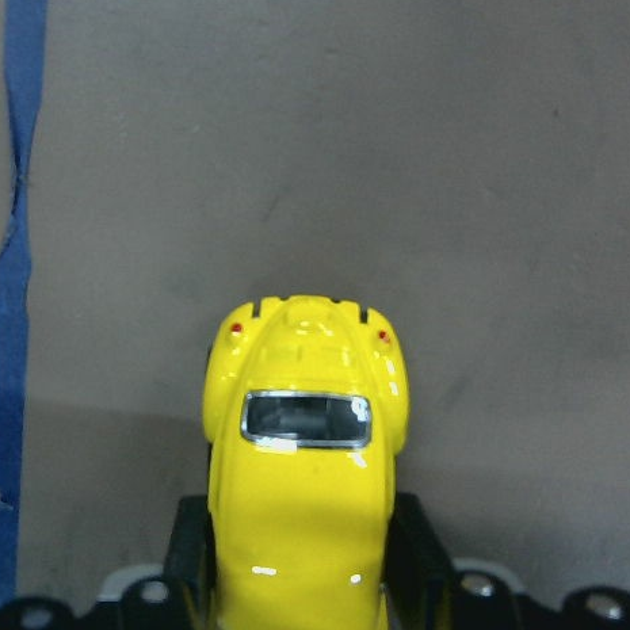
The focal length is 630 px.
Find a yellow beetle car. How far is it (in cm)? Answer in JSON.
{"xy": [306, 377], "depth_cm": 13.0}
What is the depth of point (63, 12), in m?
0.147
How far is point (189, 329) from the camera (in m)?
0.159
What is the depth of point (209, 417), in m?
0.139
